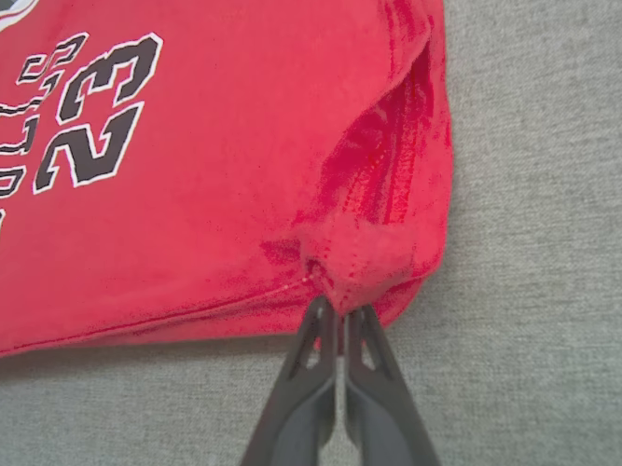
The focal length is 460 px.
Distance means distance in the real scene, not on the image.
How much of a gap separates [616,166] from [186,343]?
153 mm

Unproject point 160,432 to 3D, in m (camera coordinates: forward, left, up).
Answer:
(0.170, 0.057, -0.077)

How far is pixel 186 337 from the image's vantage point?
0.166m

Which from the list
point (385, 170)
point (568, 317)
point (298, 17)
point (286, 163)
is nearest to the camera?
point (568, 317)

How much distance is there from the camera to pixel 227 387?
0.160m

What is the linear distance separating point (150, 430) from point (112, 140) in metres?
0.140

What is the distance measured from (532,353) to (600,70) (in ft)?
0.275

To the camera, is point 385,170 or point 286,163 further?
point 286,163

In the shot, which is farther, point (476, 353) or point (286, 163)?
point (286, 163)

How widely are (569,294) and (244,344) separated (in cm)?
10.4

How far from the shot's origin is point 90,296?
19.0cm

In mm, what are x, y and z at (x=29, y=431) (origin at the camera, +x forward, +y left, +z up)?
(210, 133, -94)

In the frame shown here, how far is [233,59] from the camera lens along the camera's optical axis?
0.208 metres

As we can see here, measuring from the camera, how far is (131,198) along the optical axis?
0.678 ft

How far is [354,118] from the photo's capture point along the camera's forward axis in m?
0.159

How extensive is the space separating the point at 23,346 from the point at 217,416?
0.333 ft

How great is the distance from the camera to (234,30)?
0.711 ft

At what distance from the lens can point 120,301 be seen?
0.591 ft

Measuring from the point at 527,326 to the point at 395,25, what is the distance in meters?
0.114

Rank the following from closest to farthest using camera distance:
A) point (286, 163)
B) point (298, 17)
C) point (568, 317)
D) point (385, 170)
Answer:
point (568, 317) < point (385, 170) < point (286, 163) < point (298, 17)

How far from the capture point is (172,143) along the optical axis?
0.678 feet

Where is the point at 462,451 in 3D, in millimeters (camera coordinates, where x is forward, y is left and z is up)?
(117, -41, -59)

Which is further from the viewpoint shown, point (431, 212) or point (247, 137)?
point (247, 137)
